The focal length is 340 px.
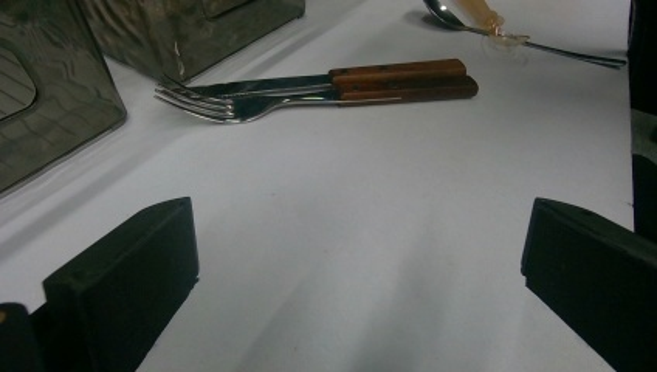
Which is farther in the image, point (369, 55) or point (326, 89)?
point (369, 55)

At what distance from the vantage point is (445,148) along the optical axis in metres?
0.203

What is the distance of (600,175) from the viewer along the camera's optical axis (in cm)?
19.9

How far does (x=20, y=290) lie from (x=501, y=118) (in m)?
0.268

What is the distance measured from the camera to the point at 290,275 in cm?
14.3

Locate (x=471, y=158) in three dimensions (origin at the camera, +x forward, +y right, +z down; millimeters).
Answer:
(199, 85, -16)

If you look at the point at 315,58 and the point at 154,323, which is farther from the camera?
the point at 315,58

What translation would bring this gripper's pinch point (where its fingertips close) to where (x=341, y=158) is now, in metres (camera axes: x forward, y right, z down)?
(0.076, -0.002, -0.023)

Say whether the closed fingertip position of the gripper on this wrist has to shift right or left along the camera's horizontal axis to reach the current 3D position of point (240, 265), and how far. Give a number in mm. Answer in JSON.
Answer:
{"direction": "left", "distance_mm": 47}

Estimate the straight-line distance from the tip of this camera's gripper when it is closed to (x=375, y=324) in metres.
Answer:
0.052

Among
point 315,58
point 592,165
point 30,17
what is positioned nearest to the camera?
point 30,17

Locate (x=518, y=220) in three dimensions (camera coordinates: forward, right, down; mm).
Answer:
(173, 98, 18)

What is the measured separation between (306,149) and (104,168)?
0.341 feet

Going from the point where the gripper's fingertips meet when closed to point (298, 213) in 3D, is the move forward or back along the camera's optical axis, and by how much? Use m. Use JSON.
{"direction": "forward", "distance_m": 0.050}

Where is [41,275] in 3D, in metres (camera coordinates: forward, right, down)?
(0.133, -0.115, 0.035)

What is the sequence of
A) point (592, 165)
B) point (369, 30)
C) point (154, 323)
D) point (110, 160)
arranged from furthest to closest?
point (369, 30), point (592, 165), point (110, 160), point (154, 323)

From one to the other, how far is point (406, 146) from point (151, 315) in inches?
6.40

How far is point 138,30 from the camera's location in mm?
192

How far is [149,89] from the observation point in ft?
0.696

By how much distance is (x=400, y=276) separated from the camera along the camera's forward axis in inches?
5.80

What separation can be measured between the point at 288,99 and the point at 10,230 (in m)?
0.149

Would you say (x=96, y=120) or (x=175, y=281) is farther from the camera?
(x=96, y=120)

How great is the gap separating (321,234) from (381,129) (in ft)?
0.281

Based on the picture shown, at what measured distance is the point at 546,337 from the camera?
0.446 feet

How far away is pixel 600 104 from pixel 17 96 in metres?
0.350

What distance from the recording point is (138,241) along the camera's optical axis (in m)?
0.067

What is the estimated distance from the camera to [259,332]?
127 mm
